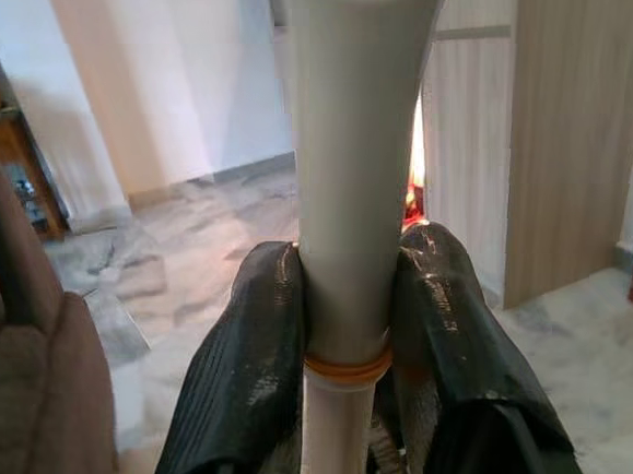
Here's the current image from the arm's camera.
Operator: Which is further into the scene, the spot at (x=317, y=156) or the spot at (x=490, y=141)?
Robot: Between the spot at (x=317, y=156) and the spot at (x=490, y=141), the more distant from the lens is the spot at (x=490, y=141).
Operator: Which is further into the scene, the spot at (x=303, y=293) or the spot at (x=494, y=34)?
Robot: Between the spot at (x=303, y=293) and the spot at (x=494, y=34), the more distant from the lens is the spot at (x=494, y=34).
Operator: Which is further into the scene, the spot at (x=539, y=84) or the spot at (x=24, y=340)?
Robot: Between the spot at (x=539, y=84) and the spot at (x=24, y=340), the more distant from the lens is the spot at (x=539, y=84).
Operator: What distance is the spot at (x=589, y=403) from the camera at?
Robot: Looking through the camera, the spot at (x=589, y=403) is about 97.9 cm away.
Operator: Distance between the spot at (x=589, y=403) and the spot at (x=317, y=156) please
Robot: The distance separating the spot at (x=589, y=403) and the spot at (x=317, y=156) is roughly 115.0 cm.
